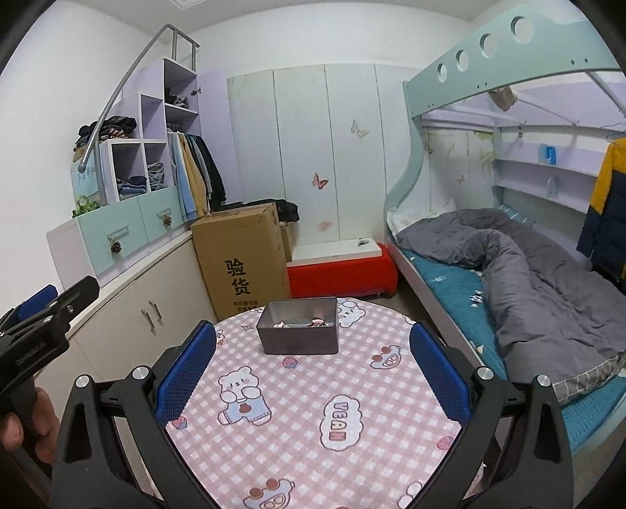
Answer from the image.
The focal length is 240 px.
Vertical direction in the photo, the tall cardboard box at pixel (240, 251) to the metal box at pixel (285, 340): down.
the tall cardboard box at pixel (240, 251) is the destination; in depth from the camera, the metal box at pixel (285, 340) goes farther
